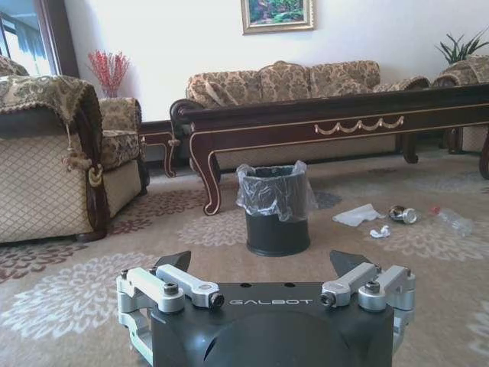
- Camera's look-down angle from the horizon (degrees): 12 degrees
